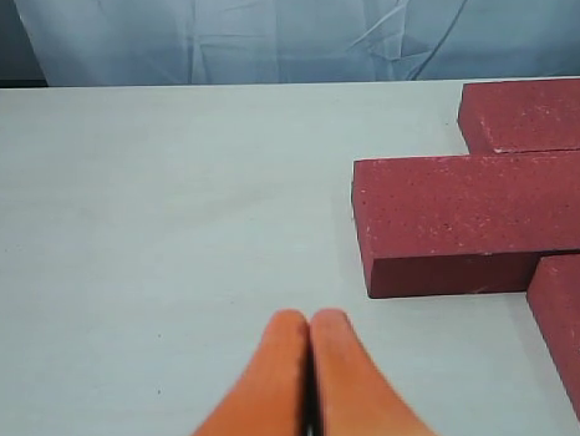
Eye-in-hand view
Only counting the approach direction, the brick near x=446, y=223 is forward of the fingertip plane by 13.9 in.
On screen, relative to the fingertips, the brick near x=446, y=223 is higher.
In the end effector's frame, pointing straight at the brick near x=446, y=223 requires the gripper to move down.
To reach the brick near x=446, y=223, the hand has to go right.
